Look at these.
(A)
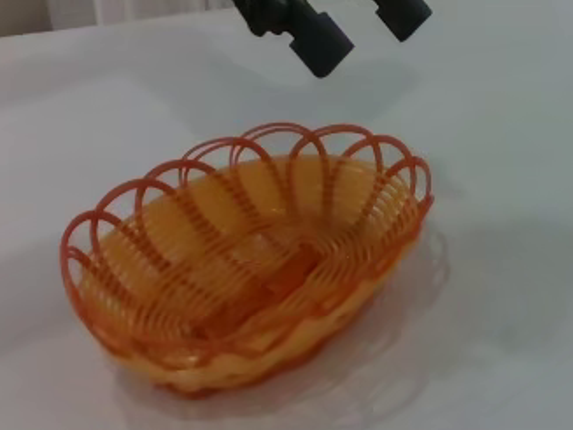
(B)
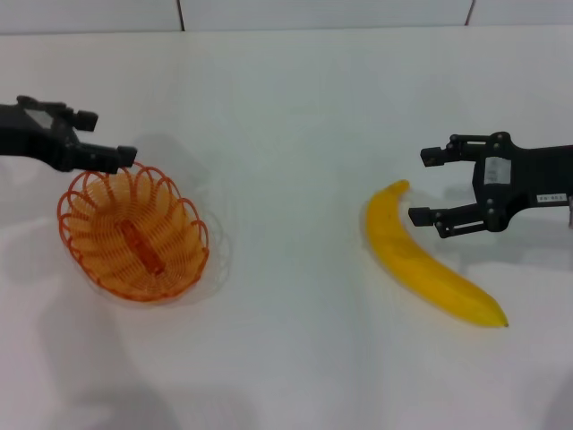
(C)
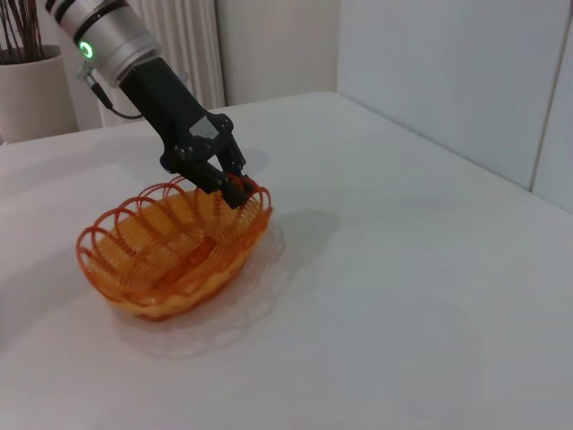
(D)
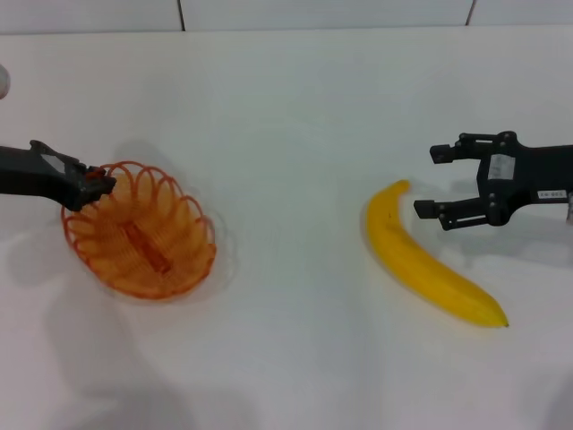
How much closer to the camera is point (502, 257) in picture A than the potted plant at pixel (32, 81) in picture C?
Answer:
1242 millimeters
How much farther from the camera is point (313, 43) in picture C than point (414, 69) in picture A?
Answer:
458 millimeters
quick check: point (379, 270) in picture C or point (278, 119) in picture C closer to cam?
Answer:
Point (379, 270) in picture C
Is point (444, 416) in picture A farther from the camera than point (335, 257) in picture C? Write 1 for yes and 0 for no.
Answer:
0
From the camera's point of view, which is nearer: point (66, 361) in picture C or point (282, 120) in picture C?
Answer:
Point (66, 361) in picture C
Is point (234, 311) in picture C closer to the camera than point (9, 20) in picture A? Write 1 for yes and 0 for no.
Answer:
1
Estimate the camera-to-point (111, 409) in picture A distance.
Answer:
411 millimeters
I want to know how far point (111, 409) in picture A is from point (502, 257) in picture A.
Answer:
187 millimeters
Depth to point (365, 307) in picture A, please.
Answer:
456 millimeters
